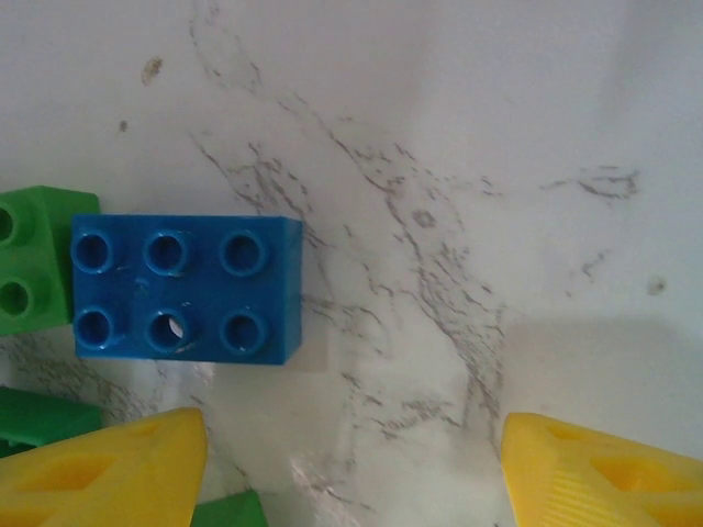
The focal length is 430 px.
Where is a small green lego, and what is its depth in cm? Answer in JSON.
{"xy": [240, 509], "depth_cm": 10.8}
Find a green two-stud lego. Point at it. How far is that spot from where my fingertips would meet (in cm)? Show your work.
Where the fingertips would meet: at (354, 433), depth ≈ 9.3 cm
Green two-stud lego: at (37, 213), depth ≈ 9.3 cm
Forward = object depth - fingertip depth = 9.3 - 9.3 = 0.0 cm
Right of the fingertips ≈ -6.9 cm
Down from the fingertips ≈ -4.8 cm
Total distance = sqrt(forward^2 + right^2 + down^2) = sqrt(0.0^2 + (-6.9)^2 + (-4.8)^2) = 8.4 cm
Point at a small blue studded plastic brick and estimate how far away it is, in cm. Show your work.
Position in the image: (174, 288)
Edge pixels: (74, 287), (300, 290)
Size in the image = sqrt((300 - 74)^2 + (290 - 287)^2) = 226 px
True size ≈ 4.9 cm
Distance = focal length * true size / size in the image = 430 * 4.9 / 226 = 9.3 cm
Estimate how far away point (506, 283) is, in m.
0.105
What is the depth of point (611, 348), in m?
0.103
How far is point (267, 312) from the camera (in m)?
0.089
